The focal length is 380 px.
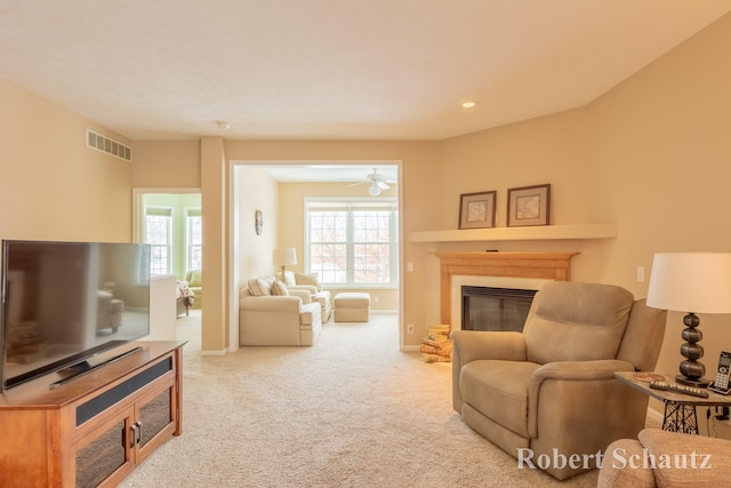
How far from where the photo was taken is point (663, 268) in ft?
6.39

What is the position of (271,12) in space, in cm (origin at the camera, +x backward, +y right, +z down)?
(-216, -53, -130)

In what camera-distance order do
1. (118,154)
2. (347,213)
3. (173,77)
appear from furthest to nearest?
(347,213) > (118,154) > (173,77)

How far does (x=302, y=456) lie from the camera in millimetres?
2385

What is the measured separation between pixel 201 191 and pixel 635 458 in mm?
4663

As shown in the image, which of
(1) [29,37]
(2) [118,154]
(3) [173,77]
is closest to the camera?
(1) [29,37]

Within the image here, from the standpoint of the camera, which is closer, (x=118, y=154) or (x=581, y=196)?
(x=581, y=196)

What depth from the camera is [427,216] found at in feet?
15.8

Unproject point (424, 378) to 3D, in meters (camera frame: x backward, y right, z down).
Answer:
(-3.79, 0.58, 1.33)

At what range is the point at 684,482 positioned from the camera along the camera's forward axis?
3.93 feet

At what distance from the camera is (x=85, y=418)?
5.99 feet

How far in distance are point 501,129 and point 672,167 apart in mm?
1861

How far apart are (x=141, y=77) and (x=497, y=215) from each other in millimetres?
3617

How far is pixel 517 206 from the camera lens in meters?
4.11

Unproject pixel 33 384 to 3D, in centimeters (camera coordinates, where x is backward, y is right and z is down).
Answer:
(-192, -166, 70)

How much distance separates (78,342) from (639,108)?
13.5ft

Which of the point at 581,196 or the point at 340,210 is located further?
the point at 340,210

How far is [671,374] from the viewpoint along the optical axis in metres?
2.66

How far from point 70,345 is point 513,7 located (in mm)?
3034

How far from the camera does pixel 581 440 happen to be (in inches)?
83.6

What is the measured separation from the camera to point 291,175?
22.8 feet

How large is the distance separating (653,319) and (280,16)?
2.78m
